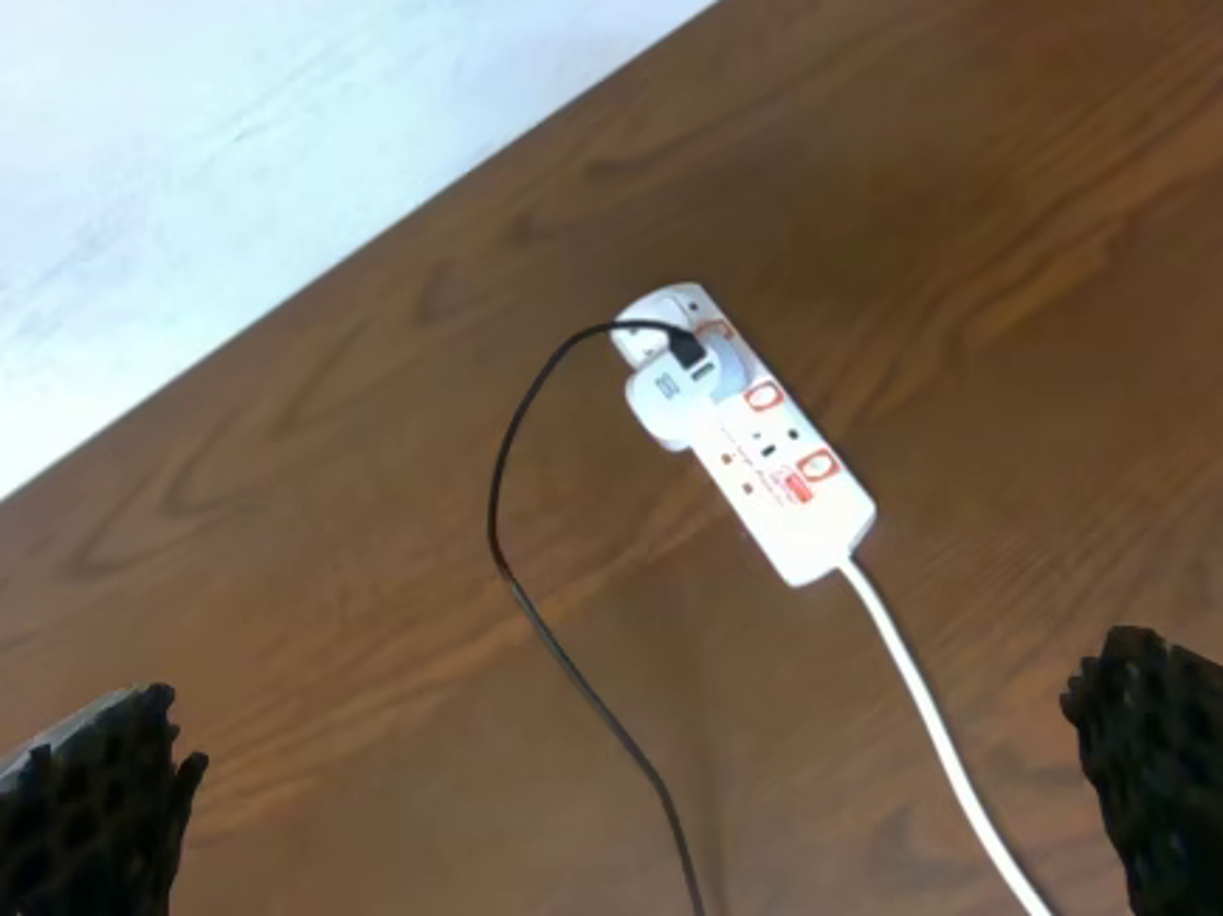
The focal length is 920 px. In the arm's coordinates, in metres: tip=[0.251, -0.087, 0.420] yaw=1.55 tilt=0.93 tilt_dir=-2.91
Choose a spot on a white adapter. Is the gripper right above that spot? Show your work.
White adapter: pixel (711, 407)
Going straight down, the gripper lands at: (862, 836)
Error right in the image ≈ -0.056 m
Error up in the image ≈ 0.222 m
Image right, in the arm's axes = (cos(yaw), sin(yaw)) = (cos(1.55), sin(1.55)) = (0.021, 1.000)
Image up, in the arm's axes = (-sin(yaw), cos(yaw)) = (-1.000, 0.021)
Move = error right × image right + error up × image up = -0.056 × (0.021, 1.000) + 0.222 × (-1.000, 0.021) = (-0.223, -0.051) m
Target = tip + move = (0.251, -0.087) + (-0.223, -0.051) = (0.028, -0.138) m
Distance to move = √((-0.223)² + (-0.051)²) = 0.229 m
Lined up (within 0.02 m)? 0.229 ≥ 0.02, so no
